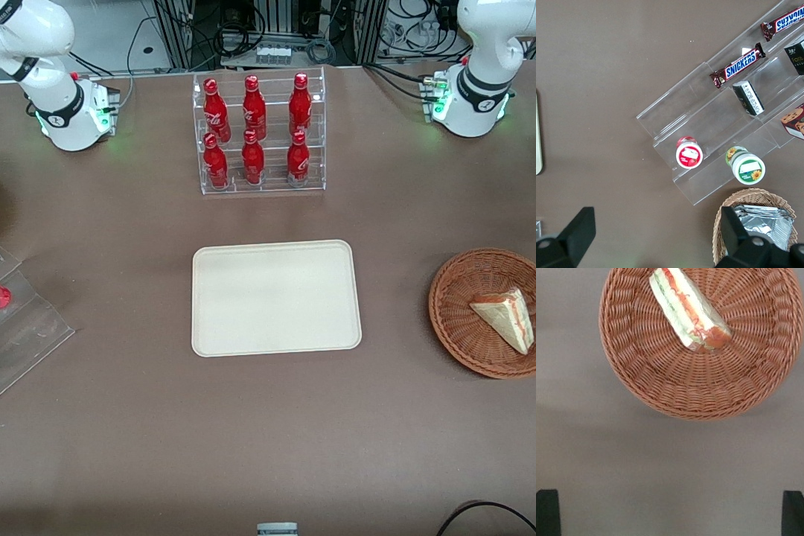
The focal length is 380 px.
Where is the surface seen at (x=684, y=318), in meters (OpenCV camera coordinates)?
(0.018, -0.106, 0.475)

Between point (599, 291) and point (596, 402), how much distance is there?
18.4 centimetres

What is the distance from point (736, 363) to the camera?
0.588m

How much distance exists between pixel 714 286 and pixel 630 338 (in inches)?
6.01

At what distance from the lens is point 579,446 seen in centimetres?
68.3

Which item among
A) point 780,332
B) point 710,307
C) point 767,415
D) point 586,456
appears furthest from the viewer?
point 586,456

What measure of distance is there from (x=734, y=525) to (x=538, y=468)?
0.365 meters

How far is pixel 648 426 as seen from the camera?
655 mm

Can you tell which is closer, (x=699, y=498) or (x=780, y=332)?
(x=780, y=332)

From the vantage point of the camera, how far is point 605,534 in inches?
28.90

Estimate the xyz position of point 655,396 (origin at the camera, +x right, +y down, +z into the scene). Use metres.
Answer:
(-0.021, -0.009, 0.589)

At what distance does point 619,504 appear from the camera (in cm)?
71.0

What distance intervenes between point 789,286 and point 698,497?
1.294 feet

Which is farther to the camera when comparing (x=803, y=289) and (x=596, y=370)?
(x=596, y=370)

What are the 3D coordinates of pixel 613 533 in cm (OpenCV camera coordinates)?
(-10.2, 24.2, 73.1)

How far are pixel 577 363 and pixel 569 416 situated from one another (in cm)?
9.5

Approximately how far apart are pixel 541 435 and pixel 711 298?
377 millimetres

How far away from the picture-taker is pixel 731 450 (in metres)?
0.651

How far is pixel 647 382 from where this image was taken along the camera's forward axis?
1.952ft

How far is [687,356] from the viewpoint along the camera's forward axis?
59.6 cm

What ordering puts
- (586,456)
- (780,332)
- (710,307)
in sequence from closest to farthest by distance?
(710,307) → (780,332) → (586,456)

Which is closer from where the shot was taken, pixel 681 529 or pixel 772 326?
pixel 772 326

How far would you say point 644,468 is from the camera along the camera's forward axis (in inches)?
26.83
